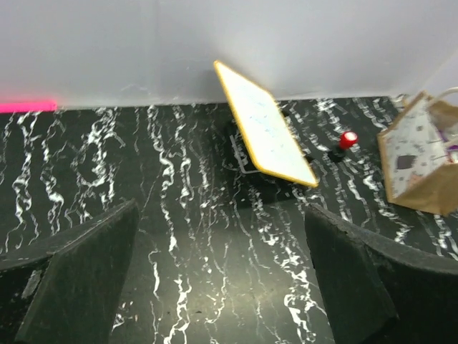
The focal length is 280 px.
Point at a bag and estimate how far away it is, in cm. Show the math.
Pixel: (418, 158)
Edges: (417, 95), (417, 209)
Size in pixels = 209 - 95 = 114 px
True size: about 26.3 cm
Depth = focal length * true size / size in pixels = 280 * 26.3 / 114 = 64.6 cm
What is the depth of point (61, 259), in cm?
8.0
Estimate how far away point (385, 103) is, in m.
0.84
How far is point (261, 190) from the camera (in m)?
0.61
